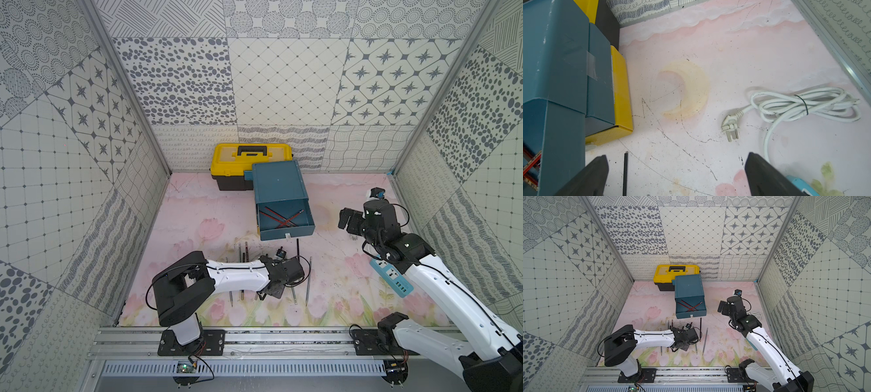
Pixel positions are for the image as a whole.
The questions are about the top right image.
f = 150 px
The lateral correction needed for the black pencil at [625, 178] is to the left.
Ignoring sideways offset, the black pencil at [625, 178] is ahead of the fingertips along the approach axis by 5.1 inches.
